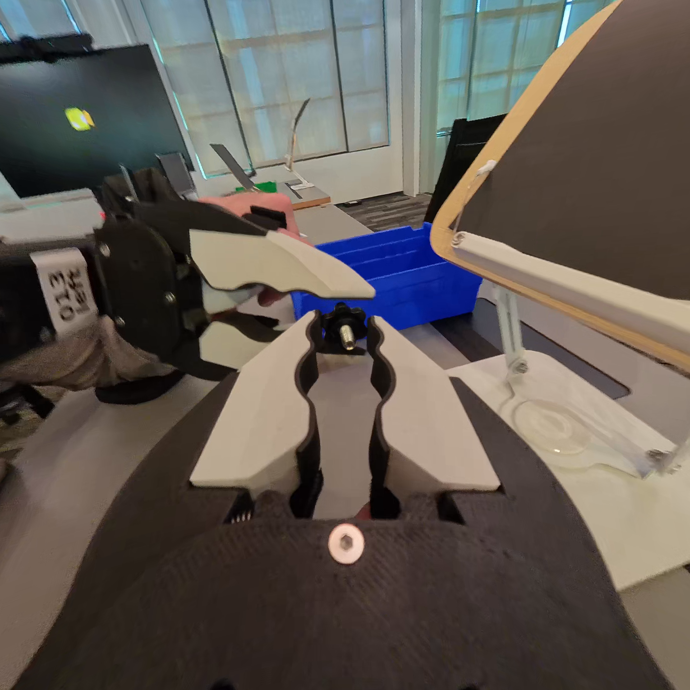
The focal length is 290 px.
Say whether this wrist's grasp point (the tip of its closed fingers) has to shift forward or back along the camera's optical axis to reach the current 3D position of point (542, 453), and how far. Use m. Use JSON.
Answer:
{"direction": "forward", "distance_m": 0.108}

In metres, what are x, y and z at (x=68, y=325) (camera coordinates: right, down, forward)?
(-0.137, -0.010, 0.143)

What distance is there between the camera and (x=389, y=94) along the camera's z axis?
14.177 ft

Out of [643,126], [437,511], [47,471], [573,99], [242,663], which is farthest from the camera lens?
[47,471]

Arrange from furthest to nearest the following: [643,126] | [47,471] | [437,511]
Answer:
[47,471] → [643,126] → [437,511]

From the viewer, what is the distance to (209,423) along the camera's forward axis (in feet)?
0.25

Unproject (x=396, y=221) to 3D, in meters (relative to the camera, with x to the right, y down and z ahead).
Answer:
(0.660, -1.587, 3.732)

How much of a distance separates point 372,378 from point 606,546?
0.24 m

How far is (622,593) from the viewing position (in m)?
0.19

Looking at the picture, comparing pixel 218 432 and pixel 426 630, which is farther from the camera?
pixel 218 432

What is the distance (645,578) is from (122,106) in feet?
13.21

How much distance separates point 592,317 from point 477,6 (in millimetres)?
6362

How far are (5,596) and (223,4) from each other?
5.50 meters

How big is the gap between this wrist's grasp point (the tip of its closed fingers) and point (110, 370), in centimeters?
35.1

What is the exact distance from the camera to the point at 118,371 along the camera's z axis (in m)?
0.35

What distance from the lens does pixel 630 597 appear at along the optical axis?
18.5cm

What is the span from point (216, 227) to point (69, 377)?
320mm

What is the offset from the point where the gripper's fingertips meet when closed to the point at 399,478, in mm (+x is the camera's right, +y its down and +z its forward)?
(13, 47, -82)

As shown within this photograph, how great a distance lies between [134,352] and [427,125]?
216.53 inches

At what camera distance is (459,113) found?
4675 mm

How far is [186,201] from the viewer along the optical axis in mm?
136

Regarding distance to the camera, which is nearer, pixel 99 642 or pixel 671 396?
pixel 99 642

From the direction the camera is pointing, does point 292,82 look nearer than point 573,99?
No

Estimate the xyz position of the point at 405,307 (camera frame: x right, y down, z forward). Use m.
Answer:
(0.091, -0.057, 0.437)

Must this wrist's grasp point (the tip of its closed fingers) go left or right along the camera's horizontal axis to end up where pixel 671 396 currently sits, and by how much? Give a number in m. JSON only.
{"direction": "right", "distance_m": 0.338}

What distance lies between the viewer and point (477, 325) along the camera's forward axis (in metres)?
0.45

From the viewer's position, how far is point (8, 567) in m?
0.25
